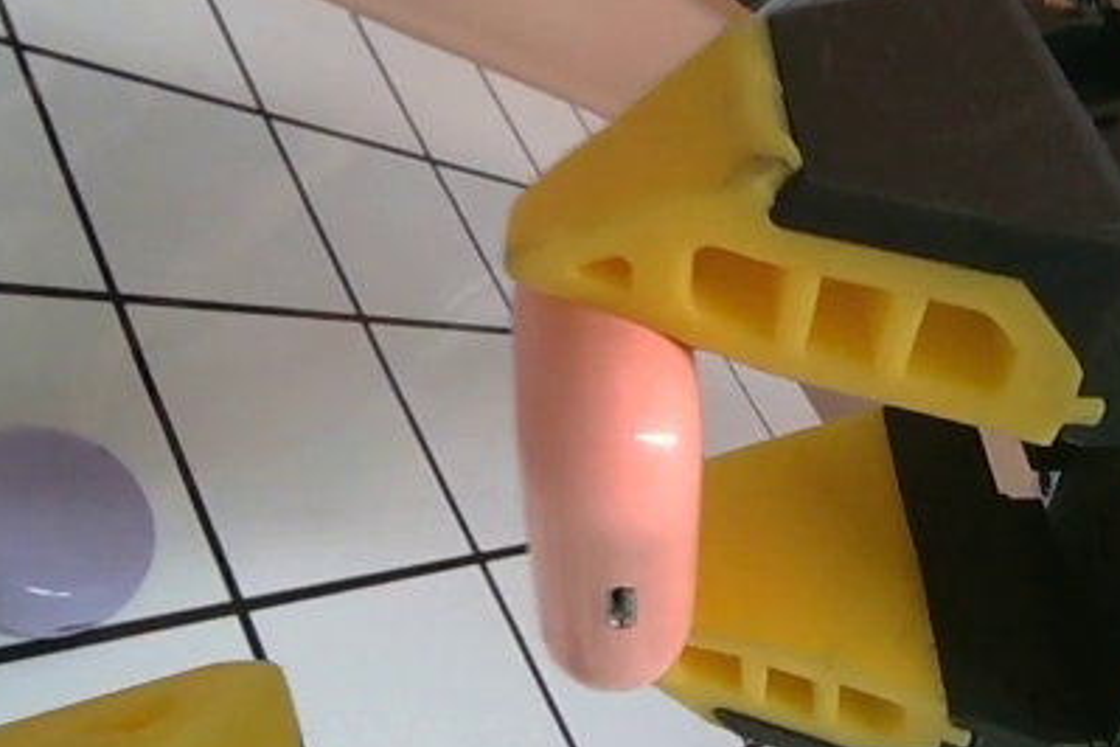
Would the horizontal pixel coordinate of the centre be smaller than that of the round lavender case @ <35, 523>? -> no
The round lavender case @ <35, 523> would end up on which side, right or left, if the picture were turned through 180°? -> right
